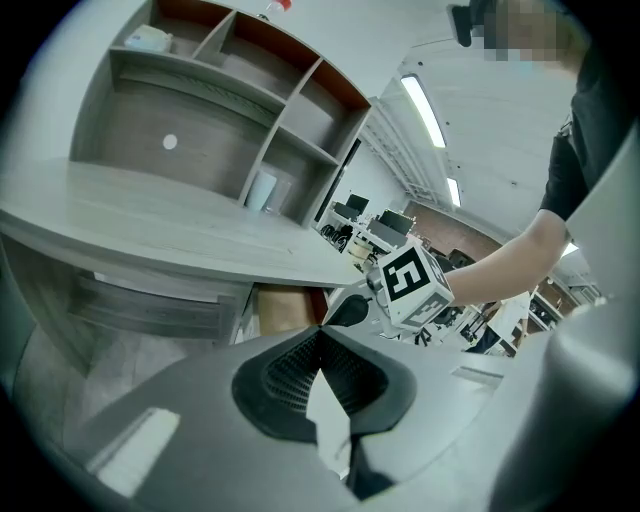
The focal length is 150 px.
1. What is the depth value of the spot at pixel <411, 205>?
around 476.6 cm
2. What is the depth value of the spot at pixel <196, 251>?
around 16.8 cm
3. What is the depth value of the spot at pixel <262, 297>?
around 32.6 cm
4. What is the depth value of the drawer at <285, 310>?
around 34.3 cm
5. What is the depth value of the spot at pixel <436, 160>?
around 248.1 cm
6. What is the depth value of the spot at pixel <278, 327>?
around 30.4 cm
